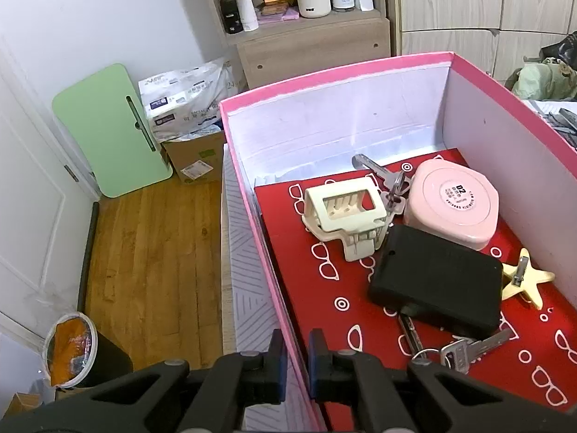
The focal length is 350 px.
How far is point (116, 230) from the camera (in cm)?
134.1
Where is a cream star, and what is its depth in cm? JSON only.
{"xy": [529, 278], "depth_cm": 21.9}
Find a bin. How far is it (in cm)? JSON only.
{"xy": [73, 355], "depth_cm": 80.2}
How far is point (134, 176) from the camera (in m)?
1.384
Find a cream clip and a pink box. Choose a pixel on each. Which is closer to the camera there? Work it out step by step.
Cream clip: pixel (346, 211), depth ≈ 24.9 cm
Pink box: pixel (522, 133), depth ≈ 20.8 cm
Compare the depths: 20.8 < 24.9
Closer to the camera: pink box
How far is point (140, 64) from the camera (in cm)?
109.5
